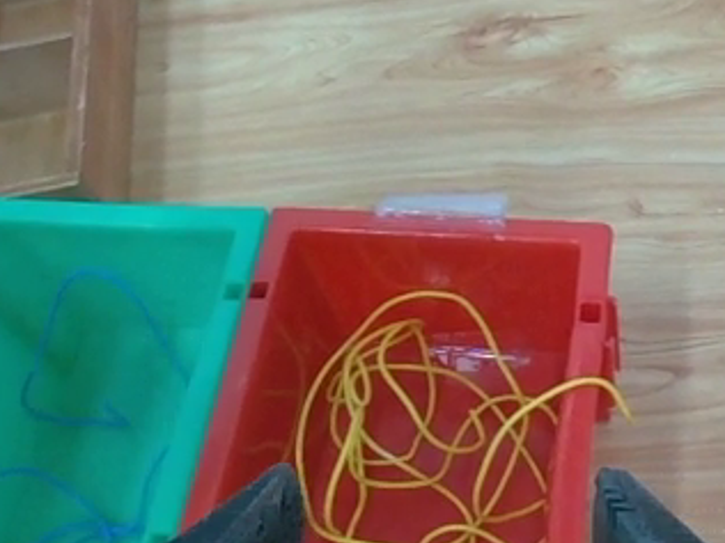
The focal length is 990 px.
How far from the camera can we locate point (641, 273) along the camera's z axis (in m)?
0.39

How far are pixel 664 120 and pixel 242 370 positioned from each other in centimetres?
22.7

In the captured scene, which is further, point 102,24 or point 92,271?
point 102,24

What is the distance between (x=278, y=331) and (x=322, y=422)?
0.178 feet

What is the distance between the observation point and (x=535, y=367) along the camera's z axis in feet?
1.24

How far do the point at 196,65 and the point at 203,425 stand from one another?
259 mm

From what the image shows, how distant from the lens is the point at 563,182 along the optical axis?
429mm

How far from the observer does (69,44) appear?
483 mm

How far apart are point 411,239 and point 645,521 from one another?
0.23 m

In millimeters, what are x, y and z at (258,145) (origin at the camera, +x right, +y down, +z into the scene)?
(-47, -58, 485)

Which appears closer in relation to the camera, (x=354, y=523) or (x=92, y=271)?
(x=354, y=523)

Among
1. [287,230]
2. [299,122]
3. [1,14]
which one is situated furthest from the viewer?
[1,14]

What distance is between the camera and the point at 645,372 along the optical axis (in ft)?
1.22

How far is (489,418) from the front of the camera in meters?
0.37

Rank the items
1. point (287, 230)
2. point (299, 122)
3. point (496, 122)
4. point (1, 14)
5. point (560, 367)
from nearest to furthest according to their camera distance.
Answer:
1. point (287, 230)
2. point (560, 367)
3. point (496, 122)
4. point (299, 122)
5. point (1, 14)

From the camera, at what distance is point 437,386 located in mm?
385

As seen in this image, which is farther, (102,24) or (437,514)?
(102,24)

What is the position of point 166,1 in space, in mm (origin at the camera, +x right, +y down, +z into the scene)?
(-101, -142, 556)

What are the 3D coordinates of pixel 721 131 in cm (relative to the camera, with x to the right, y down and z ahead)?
(15.8, -6.1, 42.3)

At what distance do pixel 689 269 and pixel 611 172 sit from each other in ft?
0.20

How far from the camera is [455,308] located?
36.1 centimetres

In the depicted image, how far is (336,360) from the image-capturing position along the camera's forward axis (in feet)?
1.22

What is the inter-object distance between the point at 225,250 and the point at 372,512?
11.0 cm
